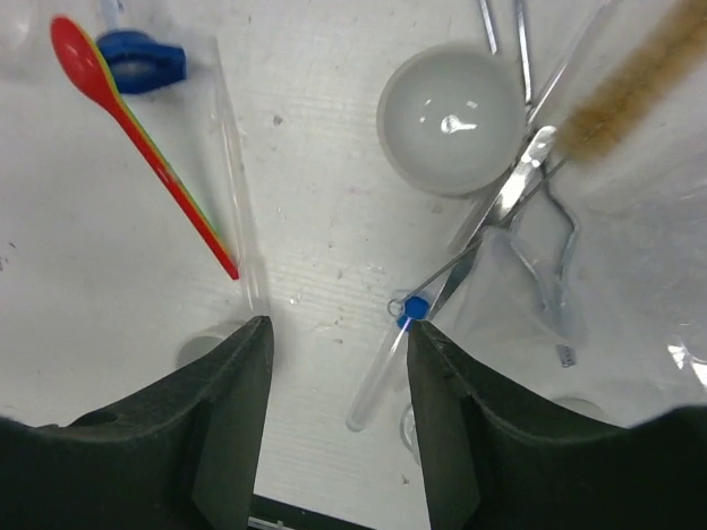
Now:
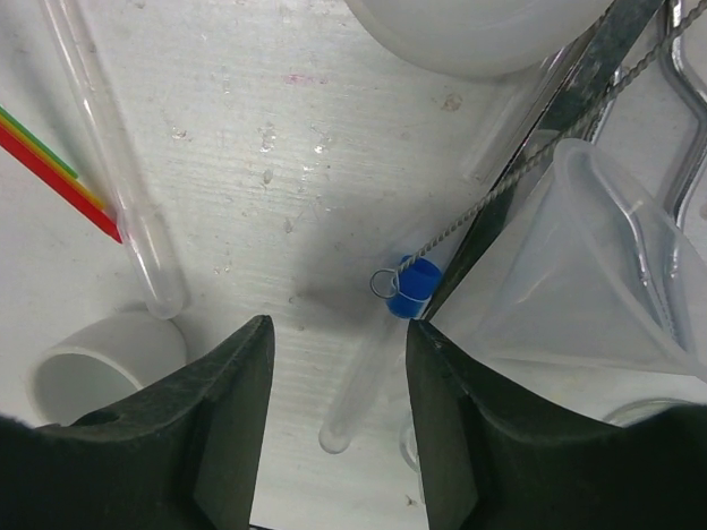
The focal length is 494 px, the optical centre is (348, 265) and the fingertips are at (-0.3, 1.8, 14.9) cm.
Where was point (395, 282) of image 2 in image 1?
[403, 308]
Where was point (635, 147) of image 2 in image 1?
[535, 236]
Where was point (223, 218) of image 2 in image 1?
[301, 267]
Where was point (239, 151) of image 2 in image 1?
[316, 228]
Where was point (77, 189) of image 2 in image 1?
[219, 243]
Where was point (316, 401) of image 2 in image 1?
[345, 395]
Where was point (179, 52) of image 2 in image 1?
[290, 173]
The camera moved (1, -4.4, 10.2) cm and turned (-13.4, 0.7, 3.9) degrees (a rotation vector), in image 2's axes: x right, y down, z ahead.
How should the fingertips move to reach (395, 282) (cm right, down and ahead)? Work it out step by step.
Match in image 1: (403, 308)
Lens distortion: small
Without the rotation = (403, 308) rotated by (13.4, -0.7, -3.9) degrees = (396, 188)
Parallax in y = 188 − 282 = -94 px
Pixels from centre = 188 − 265 = -77 px
Depth = (focal length × move down − pixels from centre × move ahead) ÷ parallax = (494 × (-4.4) − (-77) × 10.2) ÷ (-94) = (-2173.6 − (-785.4)) ÷ (-94) = -1388.2 ÷ (-94) = 14.8 cm
Right of the camera = (x − centre x) × depth ÷ focal length = (395 − 348) × 14.8 ÷ 494 = 1.4 cm
Down from the camera = (y − centre y) × depth ÷ focal length = (282 − 265) × 14.8 ÷ 494 = 0.5 cm
From the fingertips = (right, down, depth) − fingertips = (1.4, 0.5, 14.8) − (-0.3, 1.8, 14.9) = (1.7, -1.3, -0.1) cm
Is that point where the fingertips would close? maybe
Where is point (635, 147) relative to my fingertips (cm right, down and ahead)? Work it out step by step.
Match in image 1: (535, 236)
Lens distortion: small
Without the rotation = (535, 236) rotated by (13.4, -0.7, -3.9) degrees = (530, 103)
Parallax in x = 530 − 635 = -105 px
Pixels from centre = 530 − 348 = 182 px
Depth = (focal length × move right − pixels from centre × move ahead) ÷ parallax = (494 × 1 − 182 × 10.2) ÷ (-105) = (494 − 1856.4) ÷ (-105) = -1362.4 ÷ (-105) = 13.0 cm
Right of the camera = (x − centre x) × depth ÷ focal length = (635 − 348) × 13.0 ÷ 494 = 7.6 cm
Down from the camera = (y − centre y) × depth ÷ focal length = (147 − 265) × 13.0 ÷ 494 = -3.1 cm
From the fingertips = (right, down, depth) − fingertips = (7.6, -3.1, 13.0) − (-0.3, 1.8, 14.9) = (7.9, -4.9, -1.9) cm
Is that point where the fingertips would close? no
